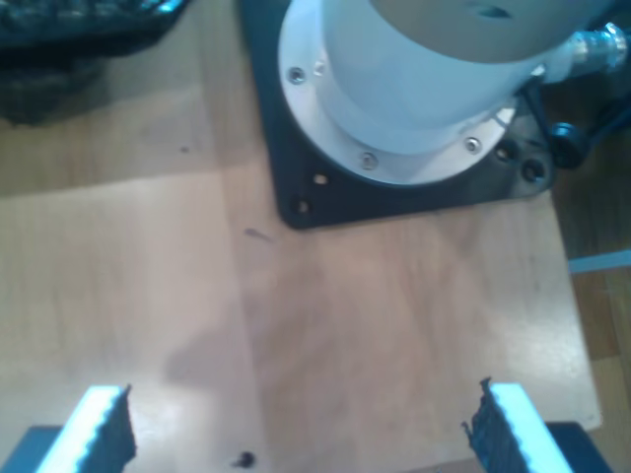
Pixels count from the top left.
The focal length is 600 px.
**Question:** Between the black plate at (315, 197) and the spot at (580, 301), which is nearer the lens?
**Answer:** the black plate at (315, 197)

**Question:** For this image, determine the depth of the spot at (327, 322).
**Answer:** 296 mm

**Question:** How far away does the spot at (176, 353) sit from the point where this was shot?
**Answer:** 286 mm

